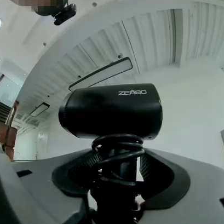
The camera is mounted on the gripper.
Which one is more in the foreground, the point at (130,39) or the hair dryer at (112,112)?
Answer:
hair dryer at (112,112)
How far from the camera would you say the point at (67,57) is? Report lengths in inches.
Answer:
47.6
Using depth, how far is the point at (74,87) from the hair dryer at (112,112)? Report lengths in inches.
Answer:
62.2
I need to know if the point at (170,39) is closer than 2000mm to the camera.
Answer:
Yes.
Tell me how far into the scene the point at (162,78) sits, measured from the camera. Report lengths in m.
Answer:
1.340
